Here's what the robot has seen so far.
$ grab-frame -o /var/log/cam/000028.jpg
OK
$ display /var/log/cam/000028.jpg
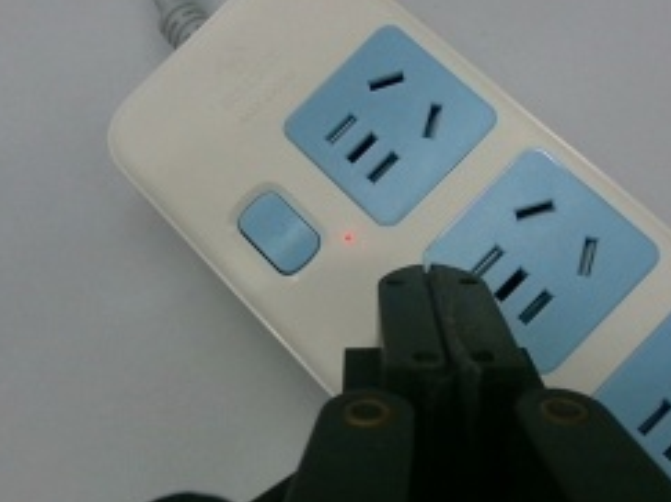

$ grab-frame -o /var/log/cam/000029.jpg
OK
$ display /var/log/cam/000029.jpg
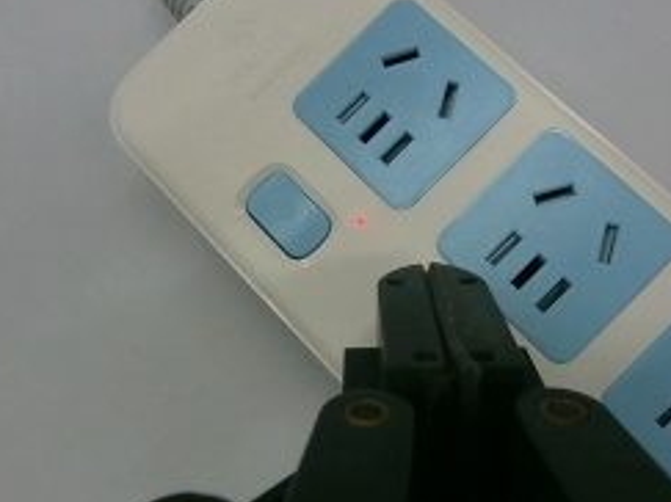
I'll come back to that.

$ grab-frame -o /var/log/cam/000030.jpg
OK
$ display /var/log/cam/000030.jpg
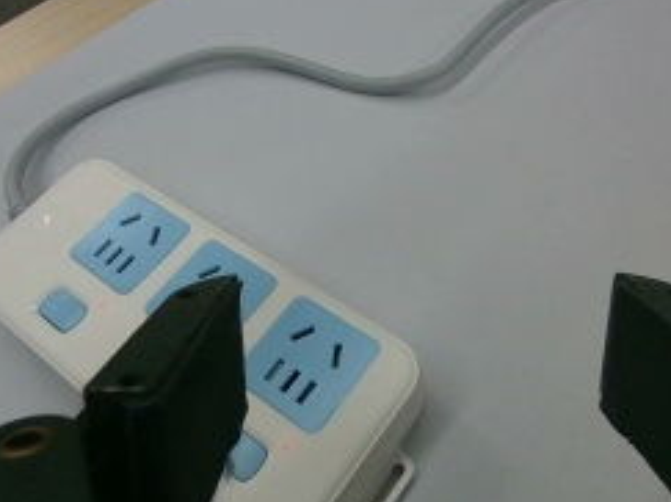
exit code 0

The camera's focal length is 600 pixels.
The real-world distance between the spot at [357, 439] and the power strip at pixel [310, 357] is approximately 1.2 inches.
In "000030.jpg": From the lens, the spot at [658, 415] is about 3.3 inches away.
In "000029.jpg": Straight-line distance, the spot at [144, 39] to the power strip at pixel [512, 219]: 4.6 inches.
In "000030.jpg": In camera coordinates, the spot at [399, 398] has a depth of 6.8 inches.
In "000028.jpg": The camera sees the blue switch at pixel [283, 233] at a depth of 5.0 inches.
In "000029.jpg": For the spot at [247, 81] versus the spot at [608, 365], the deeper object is the spot at [247, 81].
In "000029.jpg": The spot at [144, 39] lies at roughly 6.8 inches from the camera.
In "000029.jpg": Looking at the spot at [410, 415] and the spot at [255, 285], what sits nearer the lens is the spot at [410, 415].
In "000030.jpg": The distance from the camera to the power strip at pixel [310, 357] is 7.3 inches.
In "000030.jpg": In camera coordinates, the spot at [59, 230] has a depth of 9.1 inches.
